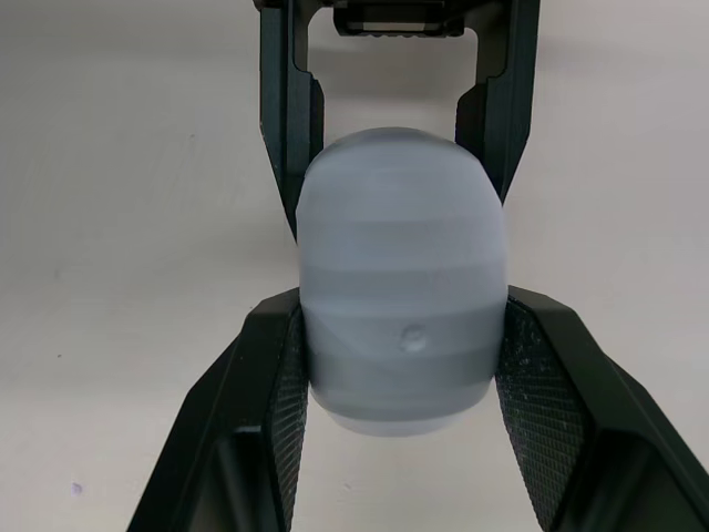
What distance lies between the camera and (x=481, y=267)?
8.1cm

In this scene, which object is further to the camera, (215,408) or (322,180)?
(322,180)

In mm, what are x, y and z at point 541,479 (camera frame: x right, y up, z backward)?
(31, -35, -71)

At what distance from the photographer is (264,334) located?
0.073 meters

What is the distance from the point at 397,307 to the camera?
0.078m

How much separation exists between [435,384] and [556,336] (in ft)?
0.078

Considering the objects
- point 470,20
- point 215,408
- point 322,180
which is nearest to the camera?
point 215,408

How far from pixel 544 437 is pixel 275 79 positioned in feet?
0.296

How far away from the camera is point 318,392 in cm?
8.7

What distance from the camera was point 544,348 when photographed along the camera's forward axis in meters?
0.069

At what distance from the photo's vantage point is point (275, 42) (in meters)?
0.098

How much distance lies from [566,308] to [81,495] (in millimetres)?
209

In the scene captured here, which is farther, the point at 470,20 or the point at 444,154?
the point at 470,20

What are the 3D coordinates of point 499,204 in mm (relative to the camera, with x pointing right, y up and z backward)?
(30, 13, -90)

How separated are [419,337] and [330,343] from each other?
0.054 ft

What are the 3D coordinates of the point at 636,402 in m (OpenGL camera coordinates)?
(0.040, -0.019, -0.061)

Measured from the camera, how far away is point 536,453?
7.2cm

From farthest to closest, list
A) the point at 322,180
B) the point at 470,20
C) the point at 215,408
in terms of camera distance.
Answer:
the point at 470,20 > the point at 322,180 > the point at 215,408

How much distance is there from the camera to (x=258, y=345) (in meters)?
0.071

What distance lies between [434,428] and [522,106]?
7.7cm

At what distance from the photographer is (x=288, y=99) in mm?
98
